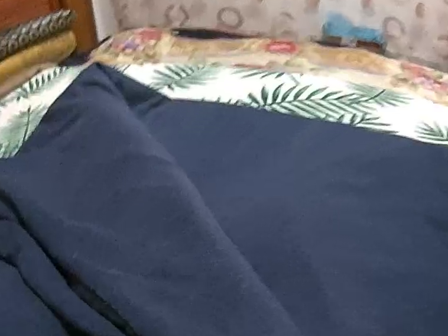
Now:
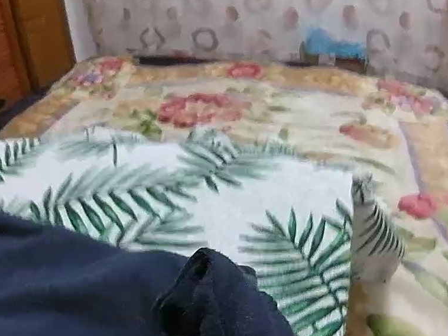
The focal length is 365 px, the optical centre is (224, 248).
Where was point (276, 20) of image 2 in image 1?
[299, 3]
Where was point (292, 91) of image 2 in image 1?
[327, 67]
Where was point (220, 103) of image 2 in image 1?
hidden
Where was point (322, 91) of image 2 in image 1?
[354, 69]
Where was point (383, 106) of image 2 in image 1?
[408, 84]
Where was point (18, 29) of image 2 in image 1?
out of view
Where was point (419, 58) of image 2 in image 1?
[432, 46]
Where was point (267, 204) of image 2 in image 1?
[419, 118]
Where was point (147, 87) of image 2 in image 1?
[190, 57]
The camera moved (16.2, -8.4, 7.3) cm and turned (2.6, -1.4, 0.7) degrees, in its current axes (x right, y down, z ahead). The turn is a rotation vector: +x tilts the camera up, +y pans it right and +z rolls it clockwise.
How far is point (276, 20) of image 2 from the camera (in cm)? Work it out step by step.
Match in image 1: (299, 3)
Lens distortion: too large to triangulate
Depth: about 160.2 cm
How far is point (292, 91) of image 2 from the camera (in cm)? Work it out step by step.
Match in image 1: (327, 67)
Lens distortion: too large to triangulate
Depth: about 103.0 cm
